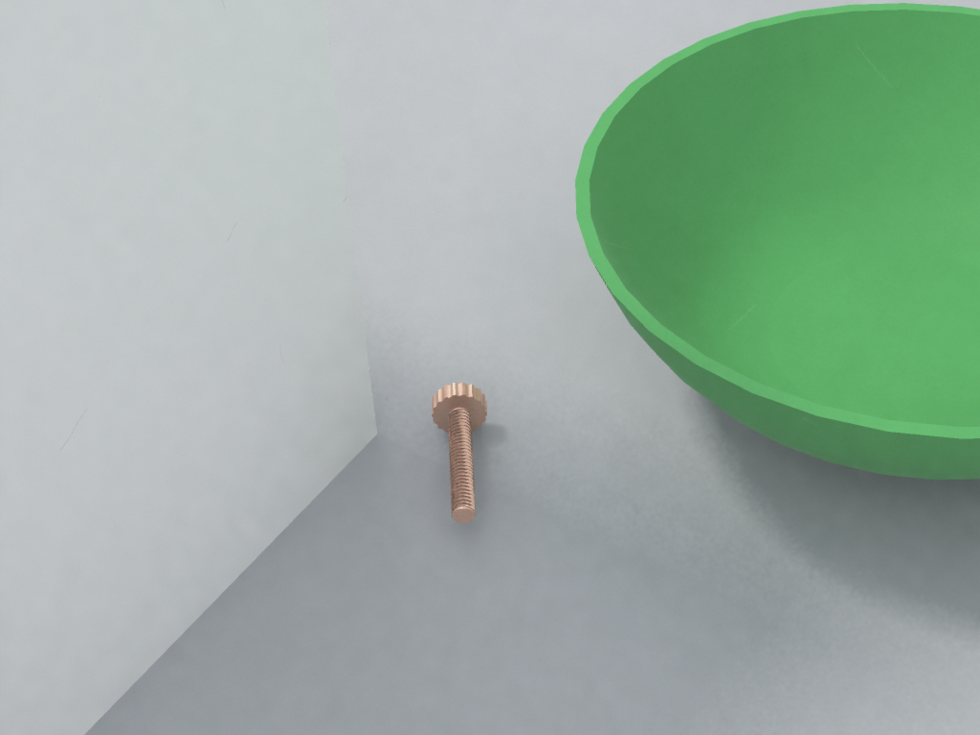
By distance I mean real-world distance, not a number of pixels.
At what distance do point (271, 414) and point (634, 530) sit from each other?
0.08m

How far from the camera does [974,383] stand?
38.7 cm

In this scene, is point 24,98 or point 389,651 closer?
point 24,98

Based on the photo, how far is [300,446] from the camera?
0.36 metres

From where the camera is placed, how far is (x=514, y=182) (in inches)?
17.91

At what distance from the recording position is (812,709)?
33.0 cm

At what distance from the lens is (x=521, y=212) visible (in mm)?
445

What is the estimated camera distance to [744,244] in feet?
1.37

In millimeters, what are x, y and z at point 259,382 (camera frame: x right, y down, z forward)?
(-44, 3, 342)

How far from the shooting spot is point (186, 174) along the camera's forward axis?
0.30m

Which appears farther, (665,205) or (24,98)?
(665,205)

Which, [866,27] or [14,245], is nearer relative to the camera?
[14,245]

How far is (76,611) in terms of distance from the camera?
31.8cm

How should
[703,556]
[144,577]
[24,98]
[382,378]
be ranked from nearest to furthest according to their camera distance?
1. [24,98]
2. [144,577]
3. [703,556]
4. [382,378]

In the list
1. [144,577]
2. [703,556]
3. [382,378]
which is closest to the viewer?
[144,577]

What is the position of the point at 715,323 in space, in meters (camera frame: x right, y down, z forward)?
(0.051, -0.010, 0.400)

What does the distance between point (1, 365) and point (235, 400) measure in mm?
66

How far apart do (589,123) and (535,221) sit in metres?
0.04

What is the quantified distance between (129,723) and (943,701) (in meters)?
0.15

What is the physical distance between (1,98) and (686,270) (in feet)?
0.62

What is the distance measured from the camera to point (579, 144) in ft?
1.53

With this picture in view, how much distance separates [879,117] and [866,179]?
15 millimetres

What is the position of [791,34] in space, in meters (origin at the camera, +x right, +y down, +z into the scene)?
(0.072, -0.079, 0.423)
